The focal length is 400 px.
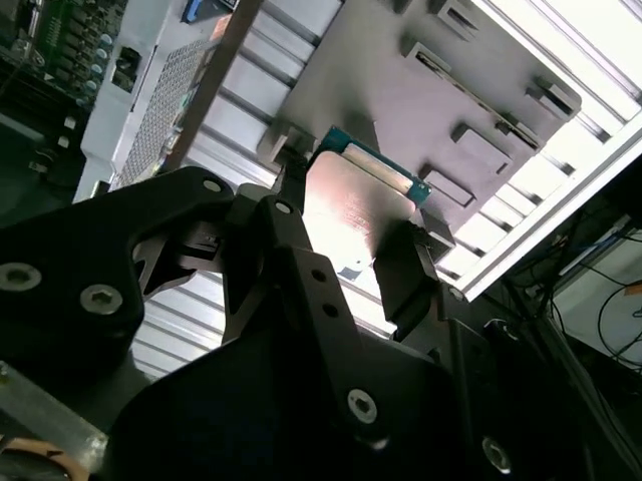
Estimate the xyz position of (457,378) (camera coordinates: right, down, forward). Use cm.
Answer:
(2.8, 2.8, 8.0)

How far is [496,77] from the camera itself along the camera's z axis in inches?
13.09

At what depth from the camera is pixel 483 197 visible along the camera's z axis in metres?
0.39

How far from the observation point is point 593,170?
38.3 centimetres

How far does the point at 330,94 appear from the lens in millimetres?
346

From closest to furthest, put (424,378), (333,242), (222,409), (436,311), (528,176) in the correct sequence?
(222,409)
(424,378)
(436,311)
(333,242)
(528,176)

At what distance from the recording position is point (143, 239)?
3.24 inches

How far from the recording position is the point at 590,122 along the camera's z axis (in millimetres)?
358

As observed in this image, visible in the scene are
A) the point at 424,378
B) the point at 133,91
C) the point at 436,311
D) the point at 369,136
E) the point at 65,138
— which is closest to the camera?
the point at 424,378

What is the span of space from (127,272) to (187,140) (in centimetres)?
31.3

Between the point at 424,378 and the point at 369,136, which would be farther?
the point at 369,136

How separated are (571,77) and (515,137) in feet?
0.23

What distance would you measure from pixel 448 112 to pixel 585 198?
0.18m

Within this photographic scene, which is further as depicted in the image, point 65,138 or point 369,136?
point 65,138

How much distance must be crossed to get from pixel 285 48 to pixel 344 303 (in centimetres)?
30.5

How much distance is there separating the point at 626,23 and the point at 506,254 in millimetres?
230

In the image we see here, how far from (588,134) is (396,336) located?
350 mm

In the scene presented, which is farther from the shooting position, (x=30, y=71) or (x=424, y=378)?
(x=30, y=71)

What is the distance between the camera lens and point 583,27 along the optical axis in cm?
31.5

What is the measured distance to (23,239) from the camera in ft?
0.22

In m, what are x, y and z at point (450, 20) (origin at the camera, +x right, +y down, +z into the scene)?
(0.097, -0.161, 0.291)

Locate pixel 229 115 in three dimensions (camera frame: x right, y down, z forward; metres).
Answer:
(-0.082, -0.113, 0.364)

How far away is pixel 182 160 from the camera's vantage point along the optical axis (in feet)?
1.23
